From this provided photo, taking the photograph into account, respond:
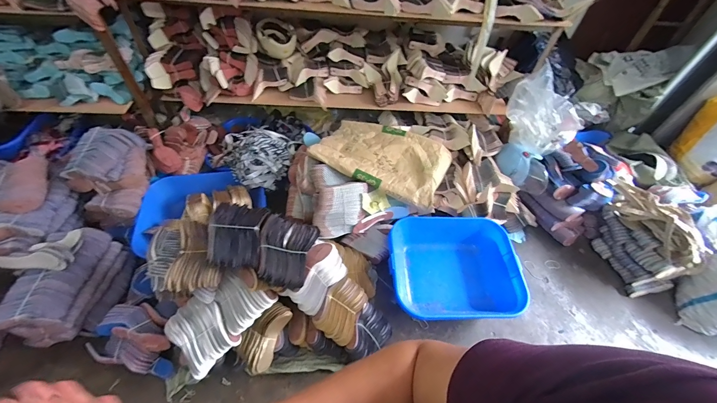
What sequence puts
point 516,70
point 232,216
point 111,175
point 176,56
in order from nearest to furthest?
point 232,216
point 111,175
point 176,56
point 516,70

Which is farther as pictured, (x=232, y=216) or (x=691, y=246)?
(x=691, y=246)

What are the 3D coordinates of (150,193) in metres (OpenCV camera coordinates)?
(-1.105, -0.041, 1.616)

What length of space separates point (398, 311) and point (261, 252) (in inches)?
30.13

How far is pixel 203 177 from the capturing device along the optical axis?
1708mm

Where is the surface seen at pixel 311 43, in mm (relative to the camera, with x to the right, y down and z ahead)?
(-293, -982, 1895)

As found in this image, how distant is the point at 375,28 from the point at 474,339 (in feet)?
6.375

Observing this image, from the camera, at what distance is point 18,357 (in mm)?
1224

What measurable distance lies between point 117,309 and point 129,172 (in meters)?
0.641

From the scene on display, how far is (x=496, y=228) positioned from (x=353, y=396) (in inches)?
56.97

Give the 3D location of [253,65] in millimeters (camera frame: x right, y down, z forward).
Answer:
(-591, -764, 1715)

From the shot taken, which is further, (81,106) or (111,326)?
(81,106)

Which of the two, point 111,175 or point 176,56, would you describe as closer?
point 111,175

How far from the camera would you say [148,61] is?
1682 mm

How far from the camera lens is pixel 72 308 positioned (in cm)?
119.8

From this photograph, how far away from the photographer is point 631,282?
65.39 inches

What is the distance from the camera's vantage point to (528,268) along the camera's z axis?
67.27 inches

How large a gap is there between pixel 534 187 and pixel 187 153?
199.8cm

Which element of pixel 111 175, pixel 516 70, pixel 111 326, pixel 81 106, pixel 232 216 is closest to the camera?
pixel 232 216

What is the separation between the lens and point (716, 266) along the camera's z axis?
1.515 metres

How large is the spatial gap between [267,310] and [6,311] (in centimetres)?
93.5

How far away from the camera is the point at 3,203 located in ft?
4.124

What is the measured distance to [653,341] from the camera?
1.512 meters
